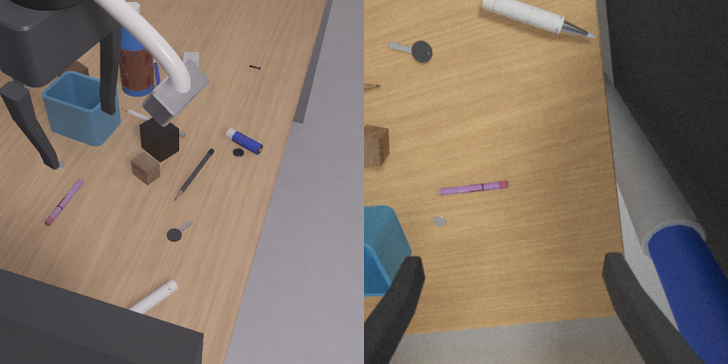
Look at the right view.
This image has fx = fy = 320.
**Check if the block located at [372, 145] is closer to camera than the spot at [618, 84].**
Yes.

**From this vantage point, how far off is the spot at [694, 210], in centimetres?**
Approximately 62.2 cm.

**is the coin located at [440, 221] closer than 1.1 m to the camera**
Yes.

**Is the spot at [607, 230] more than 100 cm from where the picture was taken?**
No.

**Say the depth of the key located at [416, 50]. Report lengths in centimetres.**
Approximately 34.8 cm.

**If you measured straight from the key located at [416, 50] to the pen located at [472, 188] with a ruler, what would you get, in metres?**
Approximately 0.192 m.

